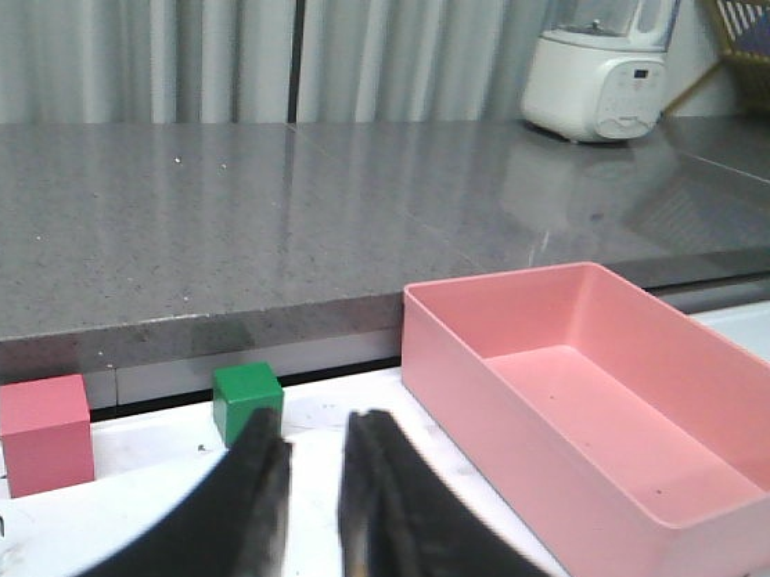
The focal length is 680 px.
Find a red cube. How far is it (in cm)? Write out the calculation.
Position in the image: (42, 414)
Endpoints: (38, 381), (55, 488)
Apparent size = √((55 - 38)² + (488 - 381)²) = 108 px
Actual size ≈ 8.0 cm
Depth = focal length · actual size / apparent size = 680 · 8.0 / 108 = 50.4 cm
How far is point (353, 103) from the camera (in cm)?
123.0
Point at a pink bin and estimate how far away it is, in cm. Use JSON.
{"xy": [614, 418], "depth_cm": 64.4}
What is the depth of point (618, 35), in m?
1.18
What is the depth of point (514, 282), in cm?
67.7
